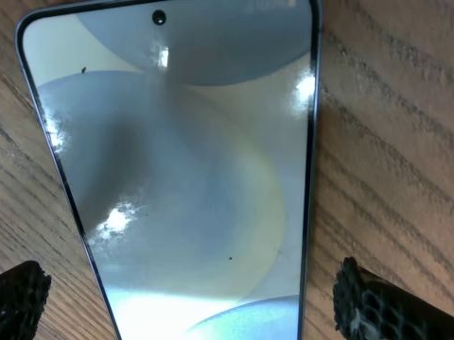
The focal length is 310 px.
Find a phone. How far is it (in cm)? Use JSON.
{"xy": [173, 80], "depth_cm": 7.7}
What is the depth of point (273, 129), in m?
0.085
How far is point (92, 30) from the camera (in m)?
0.078
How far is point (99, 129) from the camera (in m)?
0.085
